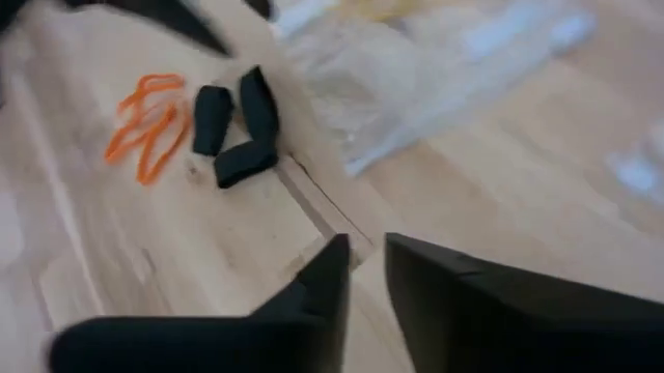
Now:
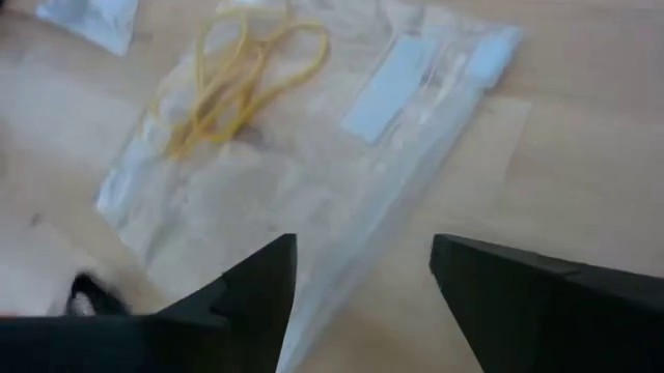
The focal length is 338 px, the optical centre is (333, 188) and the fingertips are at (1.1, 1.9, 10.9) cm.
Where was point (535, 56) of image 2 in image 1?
[600, 43]
